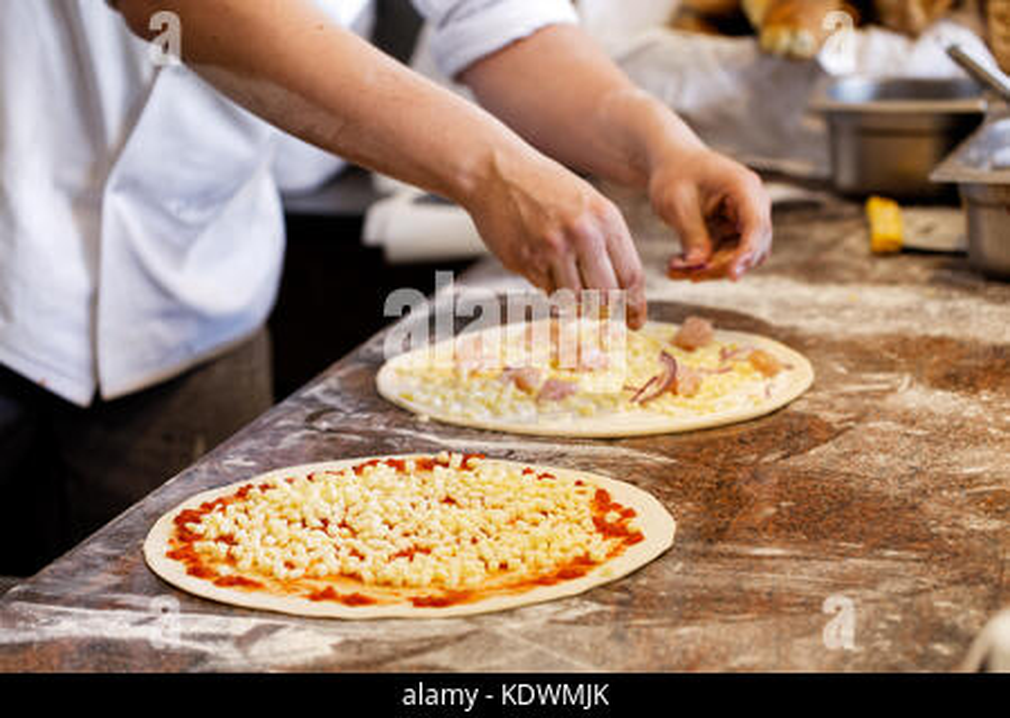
estimated width of the metal container at column 896, row 131 = 0.5 feet.
true length of the raw pizza at column 409, row 539 = 1.1 feet.
camera-to-raw pizza at column 409, row 539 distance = 4.1 feet.
